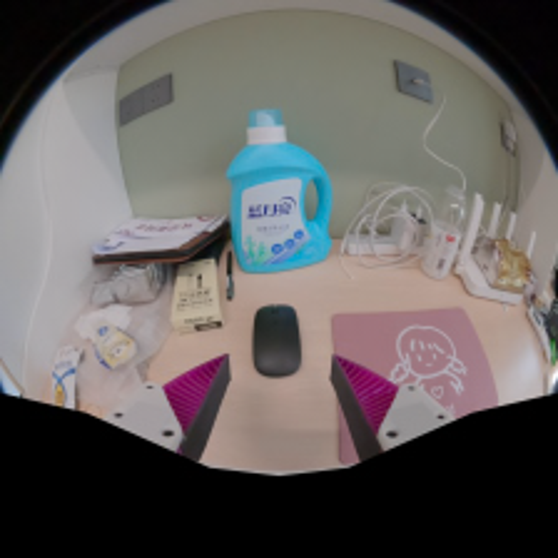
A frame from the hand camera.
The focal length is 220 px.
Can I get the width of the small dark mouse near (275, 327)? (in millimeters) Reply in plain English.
The width across the small dark mouse near (275, 327) works out to 50 millimeters.
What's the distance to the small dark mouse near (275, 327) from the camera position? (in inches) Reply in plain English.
The camera is separated from the small dark mouse near (275, 327) by 10.4 inches.
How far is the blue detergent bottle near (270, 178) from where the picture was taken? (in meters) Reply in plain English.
The z-distance from the camera to the blue detergent bottle near (270, 178) is 0.293 meters.
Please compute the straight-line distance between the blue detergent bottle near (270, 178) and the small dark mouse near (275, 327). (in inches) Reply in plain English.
distance from the blue detergent bottle near (270, 178) to the small dark mouse near (275, 327) is roughly 8.2 inches
